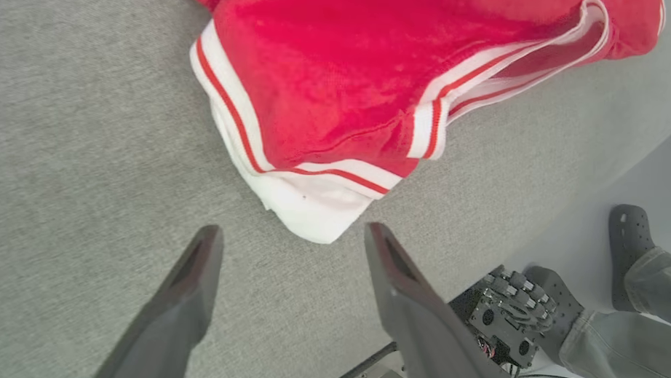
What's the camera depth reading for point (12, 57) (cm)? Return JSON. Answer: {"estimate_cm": 12.4}
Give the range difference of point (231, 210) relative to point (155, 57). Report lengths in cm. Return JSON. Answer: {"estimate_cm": 2.6}
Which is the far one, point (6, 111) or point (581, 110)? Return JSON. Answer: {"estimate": "point (581, 110)"}
